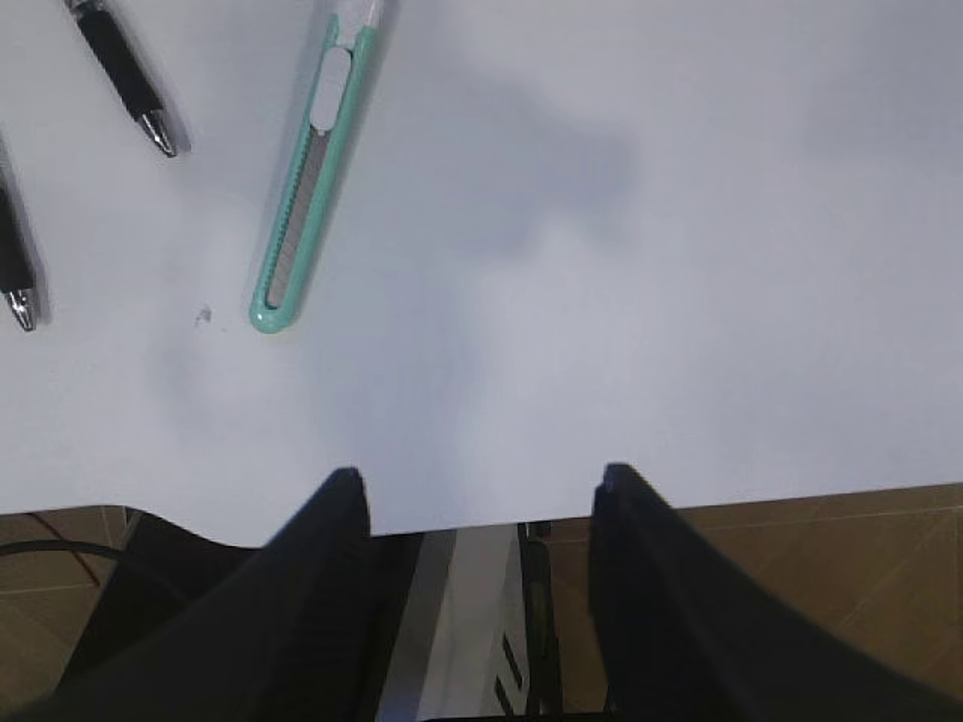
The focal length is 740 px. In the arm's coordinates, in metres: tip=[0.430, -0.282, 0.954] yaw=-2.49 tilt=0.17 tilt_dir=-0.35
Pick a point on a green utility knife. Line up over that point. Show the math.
Green utility knife: at (349, 38)
Where the gripper would land: (510, 281)
Error right in the picture: about -0.056 m
Error up in the picture: about 0.084 m
Picture right, in the arm's axes = (cos(yaw), sin(yaw)) = (cos(-2.49), sin(-2.49)) = (-0.795, -0.606)
Picture up, in the arm's axes = (-sin(yaw), cos(yaw)) = (0.606, -0.795)
Move = error right * picture right + error up * picture up = -0.056 * (-0.795, -0.606) + 0.084 * (0.606, -0.795) = (0.095, -0.033) m
Goal = tip + move = (0.430, -0.282) + (0.095, -0.033) = (0.525, -0.315) m
Length of the move = sqrt(0.095^2 + (-0.033)^2) = 0.101 m
Lined up to begin with (within 0.02 m)? 0.101 >= 0.02, so no
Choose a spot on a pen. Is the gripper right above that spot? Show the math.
Pen: at (101, 33)
Where the gripper would land: (510, 281)
Error right in the picture: about -0.144 m
Error up in the picture: about 0.086 m
Picture right, in the arm's axes = (cos(yaw), sin(yaw)) = (cos(-2.49), sin(-2.49)) = (-0.795, -0.606)
Picture up, in the arm's axes = (-sin(yaw), cos(yaw)) = (0.606, -0.795)
Move = error right * picture right + error up * picture up = -0.144 * (-0.795, -0.606) + 0.086 * (0.606, -0.795) = (0.167, 0.019) m
Goal = tip + move = (0.430, -0.282) + (0.167, 0.019) = (0.597, -0.263) m
Length of the move = sqrt(0.167^2 + 0.019^2) = 0.168 m
Lined up (within 0.02 m)? 0.168 >= 0.02, so no
